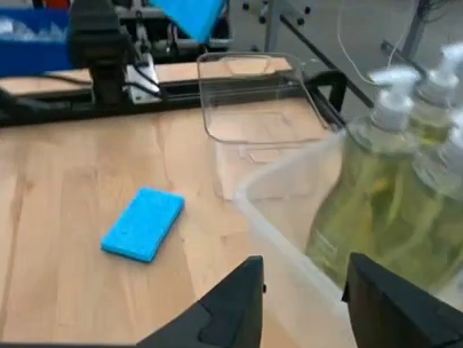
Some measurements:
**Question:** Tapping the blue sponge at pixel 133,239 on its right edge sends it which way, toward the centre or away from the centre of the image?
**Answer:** Away from the centre.

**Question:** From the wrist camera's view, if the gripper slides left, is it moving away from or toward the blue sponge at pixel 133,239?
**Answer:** Toward.

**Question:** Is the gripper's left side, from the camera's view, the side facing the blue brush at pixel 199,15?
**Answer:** Yes.

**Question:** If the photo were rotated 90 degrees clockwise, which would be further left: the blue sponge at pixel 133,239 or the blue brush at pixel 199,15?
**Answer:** The blue sponge.

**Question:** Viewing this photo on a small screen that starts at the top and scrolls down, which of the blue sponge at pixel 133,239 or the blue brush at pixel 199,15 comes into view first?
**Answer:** The blue brush.

